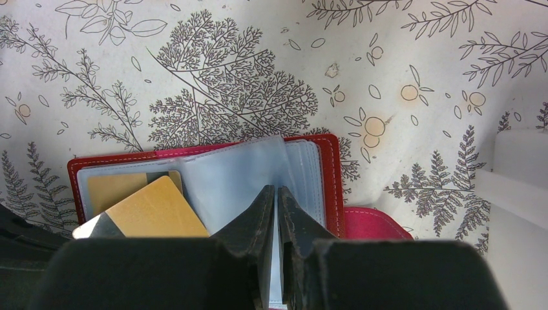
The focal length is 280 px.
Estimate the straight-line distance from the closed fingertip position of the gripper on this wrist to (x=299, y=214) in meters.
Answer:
0.05

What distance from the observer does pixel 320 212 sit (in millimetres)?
156

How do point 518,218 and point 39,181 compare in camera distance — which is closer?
point 518,218

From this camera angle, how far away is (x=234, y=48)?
0.484 feet

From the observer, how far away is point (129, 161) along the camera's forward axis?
0.534 ft

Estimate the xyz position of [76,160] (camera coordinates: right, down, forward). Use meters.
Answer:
(-0.120, 0.001, 0.166)

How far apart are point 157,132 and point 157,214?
0.157 feet

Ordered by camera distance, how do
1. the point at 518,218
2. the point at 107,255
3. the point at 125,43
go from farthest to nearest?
the point at 125,43, the point at 518,218, the point at 107,255

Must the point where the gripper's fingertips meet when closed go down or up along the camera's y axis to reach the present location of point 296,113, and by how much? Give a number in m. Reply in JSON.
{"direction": "up", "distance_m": 0.042}

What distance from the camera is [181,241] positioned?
0.03 metres

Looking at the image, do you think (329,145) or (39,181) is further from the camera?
(39,181)

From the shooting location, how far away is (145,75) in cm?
15.4

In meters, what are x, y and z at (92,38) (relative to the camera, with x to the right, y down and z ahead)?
(-0.102, -0.067, 0.154)

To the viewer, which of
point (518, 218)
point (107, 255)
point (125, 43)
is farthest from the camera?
point (125, 43)

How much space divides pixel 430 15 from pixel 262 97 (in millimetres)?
93

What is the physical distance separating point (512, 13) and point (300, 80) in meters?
0.11

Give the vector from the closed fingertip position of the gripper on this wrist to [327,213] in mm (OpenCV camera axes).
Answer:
(29, 12, 6)

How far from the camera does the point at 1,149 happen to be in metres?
0.17

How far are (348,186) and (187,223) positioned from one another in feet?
0.29

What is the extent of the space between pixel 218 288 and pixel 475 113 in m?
0.16

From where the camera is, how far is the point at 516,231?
0.13 m

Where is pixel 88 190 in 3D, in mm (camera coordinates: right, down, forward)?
(-106, 18, 156)

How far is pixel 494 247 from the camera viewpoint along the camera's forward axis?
0.488 feet

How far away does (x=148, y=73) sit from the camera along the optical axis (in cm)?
15.4

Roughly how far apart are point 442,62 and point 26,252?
0.22 metres

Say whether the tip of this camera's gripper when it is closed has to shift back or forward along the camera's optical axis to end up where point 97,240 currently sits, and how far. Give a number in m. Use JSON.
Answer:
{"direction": "back", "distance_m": 0.115}

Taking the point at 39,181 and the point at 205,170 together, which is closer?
the point at 205,170
